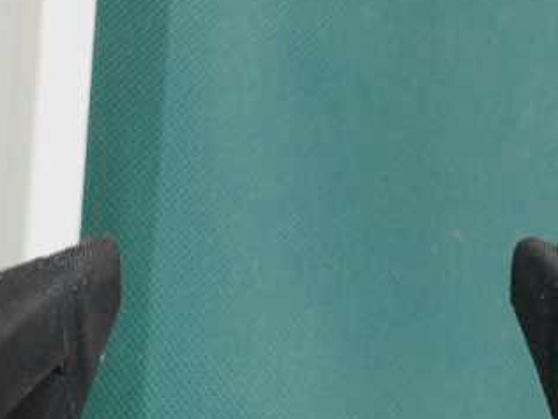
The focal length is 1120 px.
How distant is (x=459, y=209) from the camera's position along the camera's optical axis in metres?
0.25

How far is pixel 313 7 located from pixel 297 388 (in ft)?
0.28

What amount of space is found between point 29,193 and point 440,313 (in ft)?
0.31

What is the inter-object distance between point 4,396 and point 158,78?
13.6cm

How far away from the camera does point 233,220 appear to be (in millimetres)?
246

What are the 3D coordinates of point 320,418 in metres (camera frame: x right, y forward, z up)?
(0.009, 0.242, -0.045)

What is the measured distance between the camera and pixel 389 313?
0.25 metres

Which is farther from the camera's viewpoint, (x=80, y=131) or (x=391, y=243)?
(x=391, y=243)

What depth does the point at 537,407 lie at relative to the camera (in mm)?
246

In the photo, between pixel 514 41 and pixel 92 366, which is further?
pixel 514 41

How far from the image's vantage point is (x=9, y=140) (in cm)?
23.9

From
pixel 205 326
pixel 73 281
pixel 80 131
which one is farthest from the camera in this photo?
pixel 205 326

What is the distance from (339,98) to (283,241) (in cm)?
3.4

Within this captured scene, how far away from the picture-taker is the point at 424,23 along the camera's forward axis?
9.97 inches

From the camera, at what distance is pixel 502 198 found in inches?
9.85

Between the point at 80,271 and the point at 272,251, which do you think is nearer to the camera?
the point at 80,271

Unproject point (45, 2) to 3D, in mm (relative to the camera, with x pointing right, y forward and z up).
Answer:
(-43, 207, 38)

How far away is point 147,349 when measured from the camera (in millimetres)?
241

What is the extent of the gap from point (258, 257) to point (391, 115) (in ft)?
0.14

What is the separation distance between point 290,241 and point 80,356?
10.2 cm

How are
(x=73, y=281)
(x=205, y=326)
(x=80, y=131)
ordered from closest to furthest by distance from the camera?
(x=73, y=281), (x=80, y=131), (x=205, y=326)

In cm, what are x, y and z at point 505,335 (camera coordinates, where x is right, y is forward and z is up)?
(5.0, 24.7, -2.8)

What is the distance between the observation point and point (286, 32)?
0.25 metres
